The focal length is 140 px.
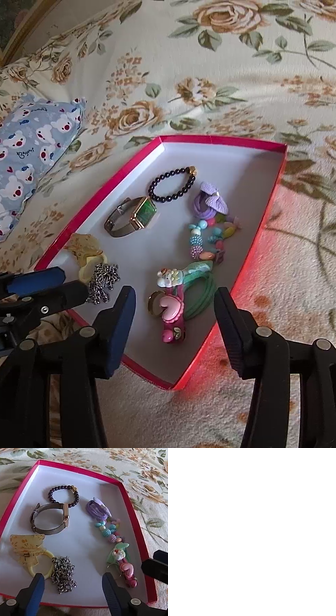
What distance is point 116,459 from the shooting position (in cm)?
48.8

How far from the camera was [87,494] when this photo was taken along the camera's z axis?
0.29 meters

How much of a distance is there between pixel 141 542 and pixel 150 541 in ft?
0.18

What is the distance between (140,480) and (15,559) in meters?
0.46

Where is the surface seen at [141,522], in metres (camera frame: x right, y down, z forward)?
(0.133, -0.024, 0.293)

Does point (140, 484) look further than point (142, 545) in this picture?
Yes

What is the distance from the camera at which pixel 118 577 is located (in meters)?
0.18

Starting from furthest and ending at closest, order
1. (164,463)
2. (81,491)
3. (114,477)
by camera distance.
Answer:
(164,463), (114,477), (81,491)

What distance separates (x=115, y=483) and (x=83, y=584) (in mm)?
265

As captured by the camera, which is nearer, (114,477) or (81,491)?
(81,491)

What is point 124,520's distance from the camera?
0.27 m

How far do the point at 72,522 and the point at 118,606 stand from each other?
0.16m

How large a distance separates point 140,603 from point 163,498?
44.0 cm

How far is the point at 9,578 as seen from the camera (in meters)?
0.14

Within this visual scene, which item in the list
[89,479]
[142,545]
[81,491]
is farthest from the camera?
[89,479]

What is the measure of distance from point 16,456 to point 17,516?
270 mm

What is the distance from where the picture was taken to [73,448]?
0.44 meters

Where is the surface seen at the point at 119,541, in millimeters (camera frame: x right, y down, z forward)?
(59, 15, 217)

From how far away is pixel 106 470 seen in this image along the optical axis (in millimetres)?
401

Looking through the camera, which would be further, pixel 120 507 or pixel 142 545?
pixel 120 507

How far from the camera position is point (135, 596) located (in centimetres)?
16.9

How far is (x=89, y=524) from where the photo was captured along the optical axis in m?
0.23

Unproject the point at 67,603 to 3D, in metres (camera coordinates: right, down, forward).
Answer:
(-0.018, 0.083, 0.143)
